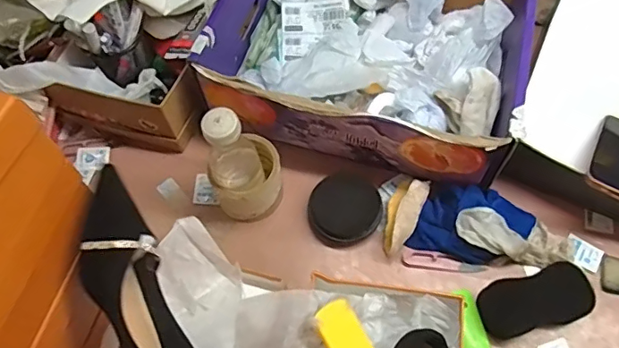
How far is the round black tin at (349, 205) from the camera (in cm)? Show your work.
Edge pixels: (306, 209), (383, 209)
Actual span ≈ 9.8 cm
Span in the image = 383 - 306 = 77 px
Focal length ≈ 530 px
Distance from the camera = focal length × actual span / span in the image = 530 × 9.8 / 77 = 67.5 cm
